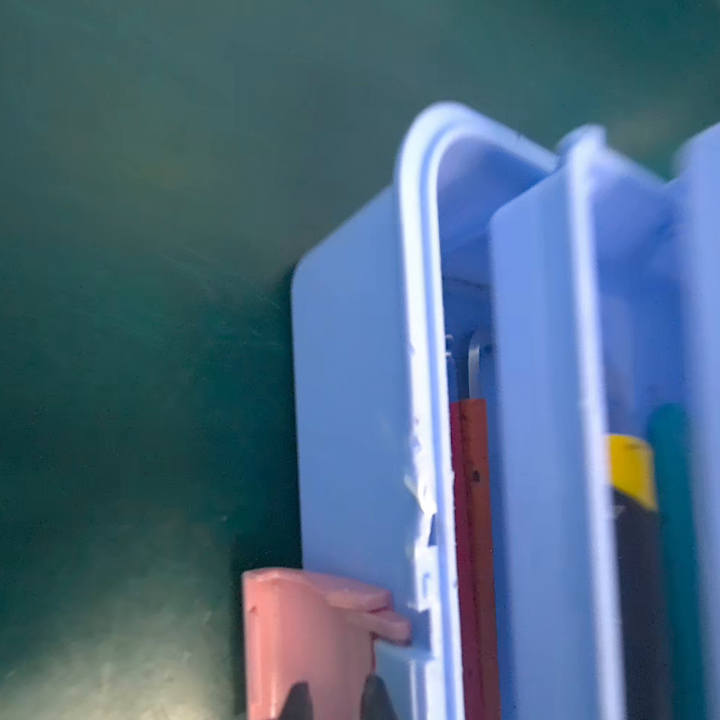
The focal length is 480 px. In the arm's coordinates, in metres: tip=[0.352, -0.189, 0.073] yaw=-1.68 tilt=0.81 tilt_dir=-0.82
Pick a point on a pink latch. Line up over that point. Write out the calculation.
Pink latch: at (315, 619)
Spot straight below the gripper: (216, 609)
Gap right in the picture ≈ 0.011 m
Gap up in the picture ≈ 0.004 m
Picture right, in the arm's axes = (cos(yaw), sin(yaw)) = (cos(-1.68), sin(-1.68)) = (-0.109, -0.994)
Picture up, in the arm's axes = (-sin(yaw), cos(yaw)) = (0.994, -0.109)
Move = gap right × picture right + gap up × picture up = 0.011 × (-0.109, -0.994) + 0.004 × (0.994, -0.109) = (0.003, -0.011) m
Goal = tip + move = (0.352, -0.189) + (0.003, -0.011) = (0.355, -0.200) m
Length of the move = √(0.003² + (-0.011)²) = 0.011 m
Lined up already (within 0.02 m)? 0.011 < 0.02, so yes
